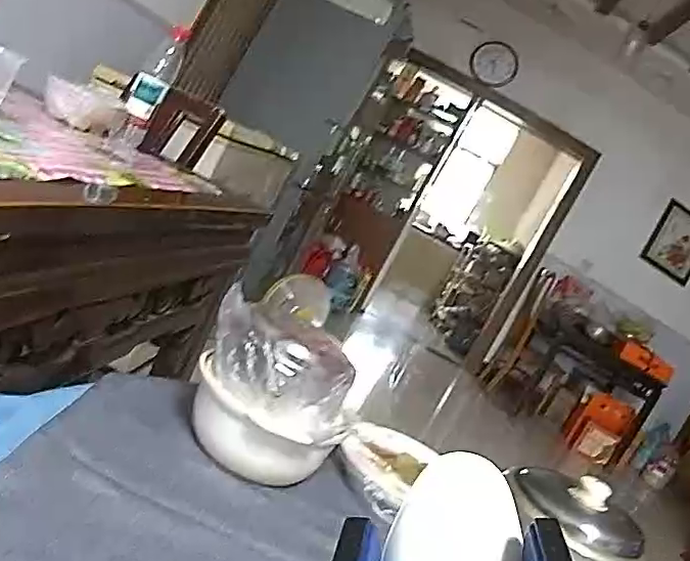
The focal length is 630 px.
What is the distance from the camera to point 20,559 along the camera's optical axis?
1.202 ft

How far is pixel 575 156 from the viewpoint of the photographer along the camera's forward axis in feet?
15.182

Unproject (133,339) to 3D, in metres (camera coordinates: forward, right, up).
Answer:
(0.824, -0.291, -0.072)

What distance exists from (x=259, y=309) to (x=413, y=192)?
4.356m

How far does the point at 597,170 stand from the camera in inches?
181.69

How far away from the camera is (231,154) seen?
192.5 centimetres

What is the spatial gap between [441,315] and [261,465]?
4.651m

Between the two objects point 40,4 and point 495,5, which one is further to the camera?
point 495,5

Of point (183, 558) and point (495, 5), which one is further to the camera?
point (495, 5)

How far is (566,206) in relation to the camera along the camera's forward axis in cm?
466.7

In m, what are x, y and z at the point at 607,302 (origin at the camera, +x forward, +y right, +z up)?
(4.627, 2.049, -0.139)

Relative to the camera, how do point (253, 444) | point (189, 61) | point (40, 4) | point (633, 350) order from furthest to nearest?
point (633, 350) → point (189, 61) → point (40, 4) → point (253, 444)

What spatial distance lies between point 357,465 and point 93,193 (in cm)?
42.6

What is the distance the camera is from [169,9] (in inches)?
88.57

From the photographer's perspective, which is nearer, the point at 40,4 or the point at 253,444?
the point at 253,444

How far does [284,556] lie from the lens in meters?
0.528

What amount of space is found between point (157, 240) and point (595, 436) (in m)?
4.055

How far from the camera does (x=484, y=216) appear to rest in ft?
16.443

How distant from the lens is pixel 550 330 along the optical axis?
435.2 cm

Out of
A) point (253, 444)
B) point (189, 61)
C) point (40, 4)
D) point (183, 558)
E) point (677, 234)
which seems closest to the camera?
point (183, 558)

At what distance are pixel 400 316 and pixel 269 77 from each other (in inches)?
100.47

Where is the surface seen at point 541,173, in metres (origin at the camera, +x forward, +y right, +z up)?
(4.883, 1.559, 0.897)

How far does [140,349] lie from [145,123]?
1.294 ft
